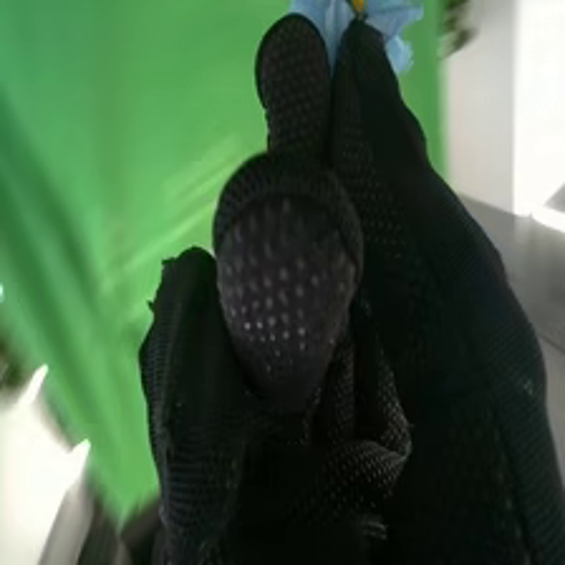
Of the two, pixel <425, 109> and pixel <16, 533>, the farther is pixel <16, 533>.
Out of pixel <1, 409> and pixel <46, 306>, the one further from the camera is pixel <1, 409>.
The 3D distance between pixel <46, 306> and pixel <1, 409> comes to 1.88 m.
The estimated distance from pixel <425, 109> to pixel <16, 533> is 3.27 m.
